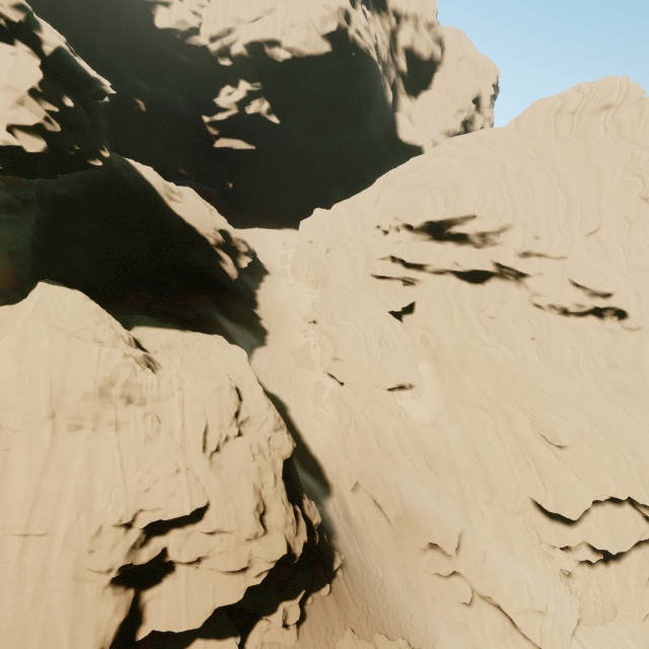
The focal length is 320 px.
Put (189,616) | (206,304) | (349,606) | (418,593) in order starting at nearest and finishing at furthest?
(189,616) → (349,606) → (418,593) → (206,304)

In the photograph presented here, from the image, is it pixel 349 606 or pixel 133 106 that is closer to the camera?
pixel 349 606

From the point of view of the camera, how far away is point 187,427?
15.9 meters

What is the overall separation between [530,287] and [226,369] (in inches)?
1172

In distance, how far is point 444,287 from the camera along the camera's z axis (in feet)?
117

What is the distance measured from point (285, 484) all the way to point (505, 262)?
28351 millimetres

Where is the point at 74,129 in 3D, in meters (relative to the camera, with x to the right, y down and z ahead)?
(-14.44, -11.28, 18.75)

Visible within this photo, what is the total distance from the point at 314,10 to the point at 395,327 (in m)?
53.5

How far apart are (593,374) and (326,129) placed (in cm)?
6038

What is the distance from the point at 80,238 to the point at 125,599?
26524 mm

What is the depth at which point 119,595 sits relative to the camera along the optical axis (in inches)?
468

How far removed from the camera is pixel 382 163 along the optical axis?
7856 cm

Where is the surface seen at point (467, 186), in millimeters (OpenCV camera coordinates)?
(13984, -13490, 31625)

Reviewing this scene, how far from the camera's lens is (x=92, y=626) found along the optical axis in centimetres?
1107

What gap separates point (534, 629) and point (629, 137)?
45.5 metres

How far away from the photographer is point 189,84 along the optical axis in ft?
175

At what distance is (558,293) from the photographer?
31.3 meters

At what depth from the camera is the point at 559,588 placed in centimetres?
2408

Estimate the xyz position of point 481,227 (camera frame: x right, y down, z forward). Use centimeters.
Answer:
(1531, -946, 3170)

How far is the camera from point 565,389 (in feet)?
94.6

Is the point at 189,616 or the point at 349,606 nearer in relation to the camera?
the point at 189,616

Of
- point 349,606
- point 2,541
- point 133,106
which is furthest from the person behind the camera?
point 133,106

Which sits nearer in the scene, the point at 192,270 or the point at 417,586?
the point at 417,586
